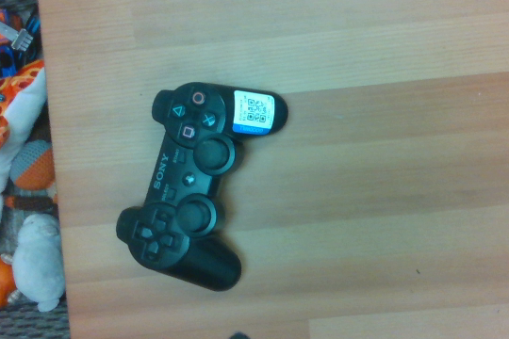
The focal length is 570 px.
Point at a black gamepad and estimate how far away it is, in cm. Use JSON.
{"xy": [168, 234], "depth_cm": 40.3}
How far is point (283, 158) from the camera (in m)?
0.45
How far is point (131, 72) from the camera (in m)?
0.46
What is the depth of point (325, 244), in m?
0.45
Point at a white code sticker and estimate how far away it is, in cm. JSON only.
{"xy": [254, 108], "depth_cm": 41.3}
